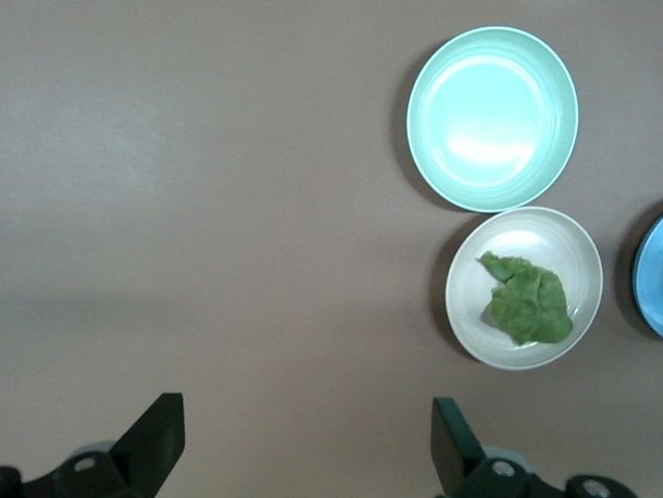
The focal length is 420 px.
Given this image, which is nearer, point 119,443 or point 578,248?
point 119,443

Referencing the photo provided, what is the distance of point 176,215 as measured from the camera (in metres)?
0.469

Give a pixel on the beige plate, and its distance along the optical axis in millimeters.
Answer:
(571, 249), 508 millimeters

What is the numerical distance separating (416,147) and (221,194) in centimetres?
22.3

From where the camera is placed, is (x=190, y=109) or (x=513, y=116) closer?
(x=190, y=109)

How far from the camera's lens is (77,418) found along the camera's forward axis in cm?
48.9

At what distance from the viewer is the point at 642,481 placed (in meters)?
0.576

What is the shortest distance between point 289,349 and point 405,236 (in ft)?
0.635

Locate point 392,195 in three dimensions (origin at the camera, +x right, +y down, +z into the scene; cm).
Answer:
(7.1, -6.2, 49.1)

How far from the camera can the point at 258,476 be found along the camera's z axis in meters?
0.521

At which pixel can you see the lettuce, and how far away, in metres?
(526,302), 0.497 metres

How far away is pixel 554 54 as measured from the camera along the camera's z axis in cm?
46.2

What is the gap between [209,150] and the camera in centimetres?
46.4

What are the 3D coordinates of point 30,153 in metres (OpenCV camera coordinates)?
(-0.318, -0.101, 0.447)

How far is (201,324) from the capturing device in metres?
0.489

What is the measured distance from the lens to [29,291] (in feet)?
1.528

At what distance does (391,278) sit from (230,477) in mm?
319

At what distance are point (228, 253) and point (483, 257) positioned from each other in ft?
0.984
